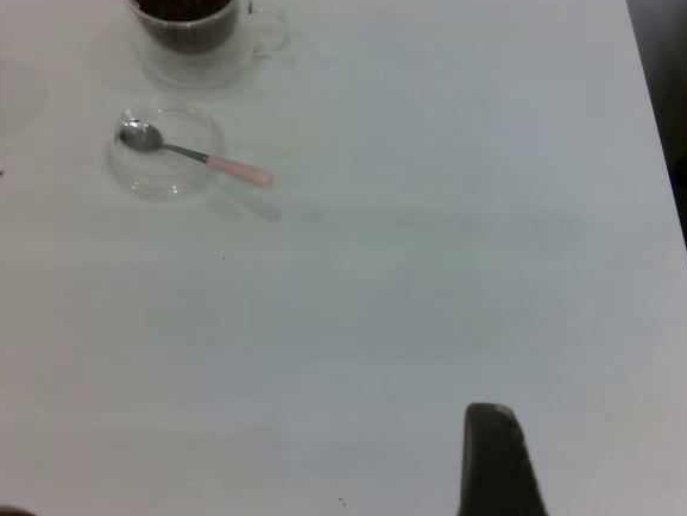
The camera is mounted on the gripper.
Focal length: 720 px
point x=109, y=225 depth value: 52.8 centimeters
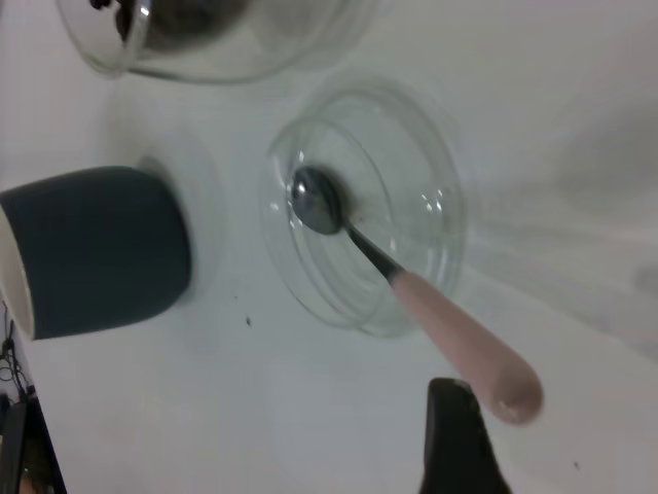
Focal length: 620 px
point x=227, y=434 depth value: 38.6 centimeters
